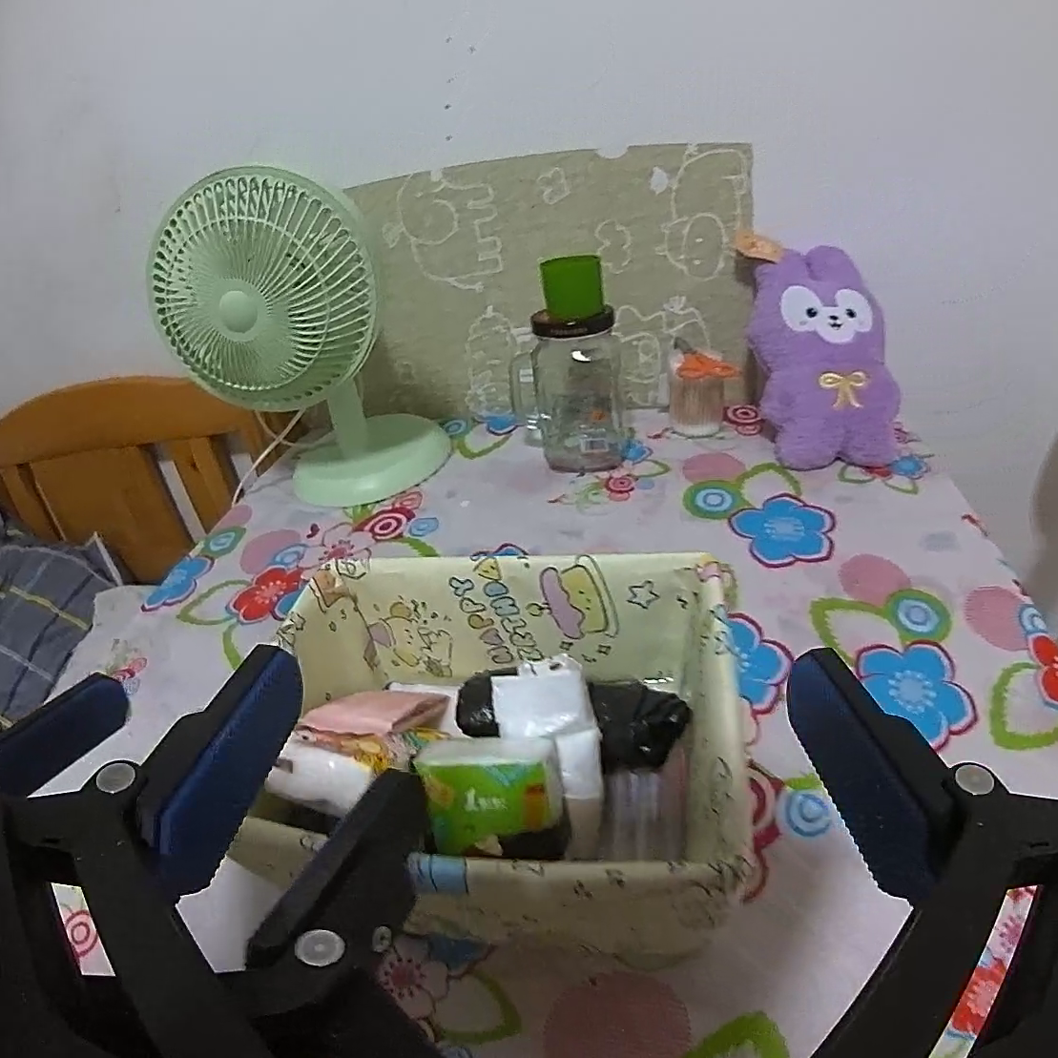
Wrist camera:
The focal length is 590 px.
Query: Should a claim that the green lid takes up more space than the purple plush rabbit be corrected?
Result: Yes
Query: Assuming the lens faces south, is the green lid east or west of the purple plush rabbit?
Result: East
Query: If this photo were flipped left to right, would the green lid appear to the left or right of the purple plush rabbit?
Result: Right
